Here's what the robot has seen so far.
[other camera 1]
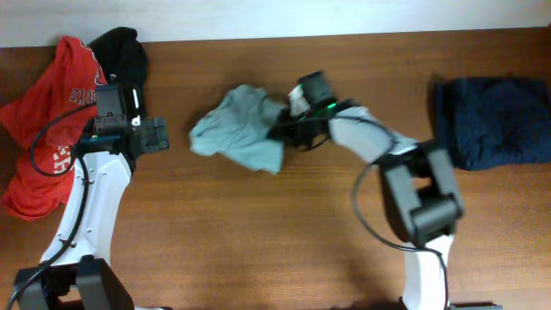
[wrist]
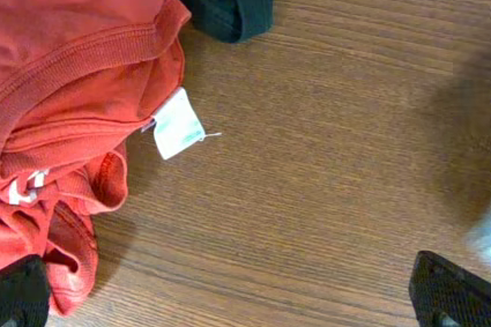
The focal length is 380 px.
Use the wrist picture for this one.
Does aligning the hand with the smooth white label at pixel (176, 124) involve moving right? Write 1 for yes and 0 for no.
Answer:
0
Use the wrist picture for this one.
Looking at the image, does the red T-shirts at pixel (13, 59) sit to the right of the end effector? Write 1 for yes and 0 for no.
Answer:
0
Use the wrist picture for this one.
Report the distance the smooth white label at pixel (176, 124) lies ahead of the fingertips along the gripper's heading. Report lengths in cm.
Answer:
15.4 cm.
